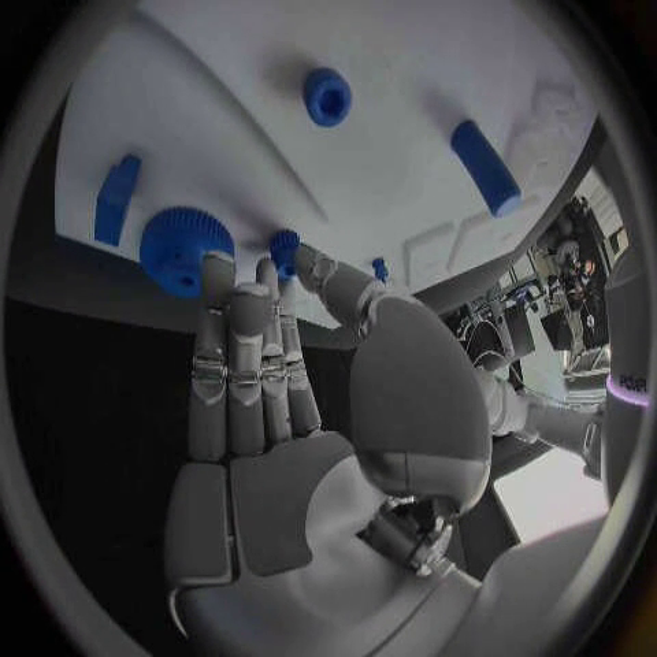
What is the distance between the camera and the surface at <418, 178>, in centimeters? Just the number.
8.5

What is the distance between the camera and the surface at <449, 201>, in centimeters? Just the number.
11.4

What is the distance between the camera and the blue gear located at <184, 249>, in centimeters? Just the number.
7.8

What is the distance between the camera and the surface at <271, 158>, in centimeters? Just the number.
7.0

What is the distance between the camera and the surface at <308, 200>, in centimeters? Just the number.
9.8

What is the distance between the camera and the surface at <349, 160>, in centimeters? Just the number.
7.0

Straight-line distance, the surface at <449, 201> to the blue gear located at <184, 249>, in centimeters? Just the number.
18.5

Please estimate how far the surface at <418, 178> lies from the surface at <318, 166>. [centimeters] Just the number.
6.0

